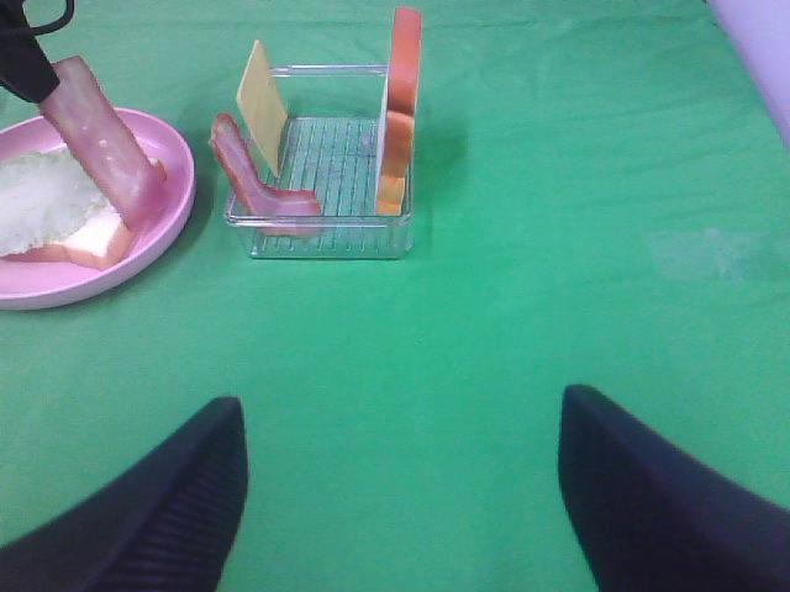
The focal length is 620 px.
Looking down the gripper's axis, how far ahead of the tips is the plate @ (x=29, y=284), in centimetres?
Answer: ~32.1 centimetres
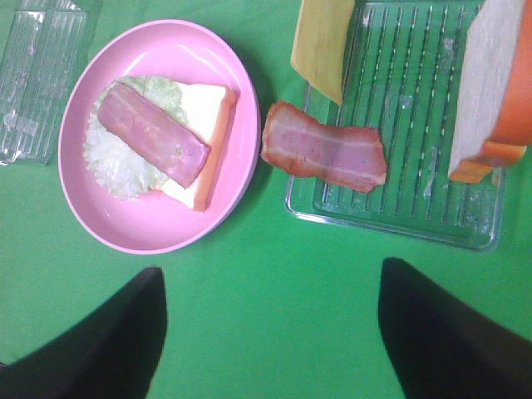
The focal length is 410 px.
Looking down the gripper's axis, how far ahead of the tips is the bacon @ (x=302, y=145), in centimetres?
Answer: ~18.5 centimetres
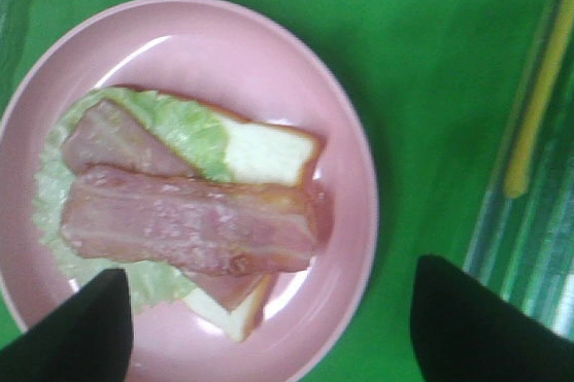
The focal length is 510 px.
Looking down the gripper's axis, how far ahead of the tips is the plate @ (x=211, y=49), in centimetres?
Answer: ~18.4 centimetres
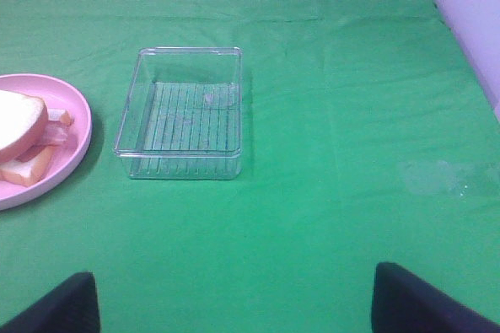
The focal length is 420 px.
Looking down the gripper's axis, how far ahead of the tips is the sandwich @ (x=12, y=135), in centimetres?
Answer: ~32.7 centimetres
